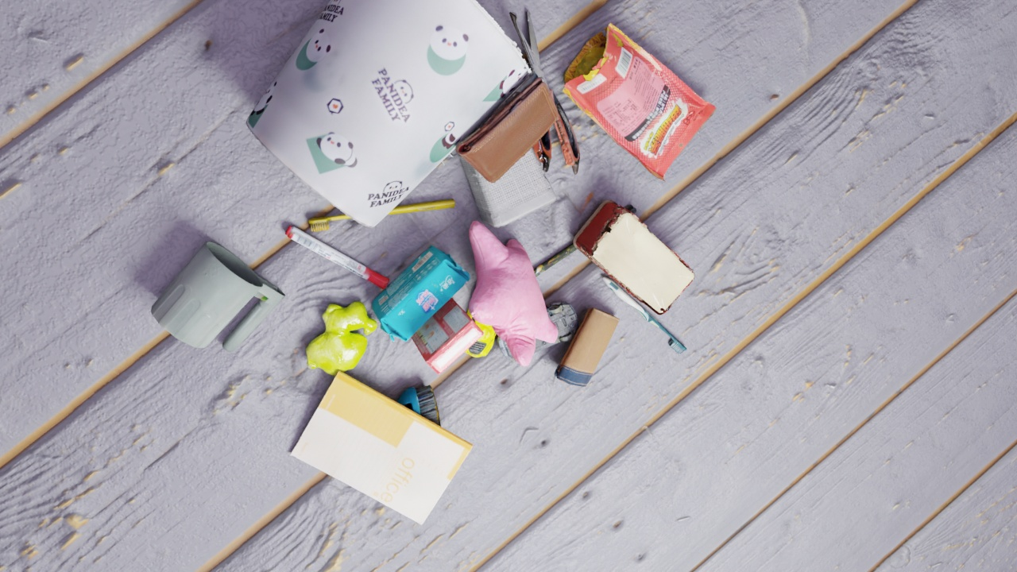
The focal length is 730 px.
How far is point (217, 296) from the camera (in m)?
0.85
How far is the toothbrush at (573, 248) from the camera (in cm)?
103.5
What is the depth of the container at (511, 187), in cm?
94.3
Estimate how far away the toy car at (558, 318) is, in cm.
103.7
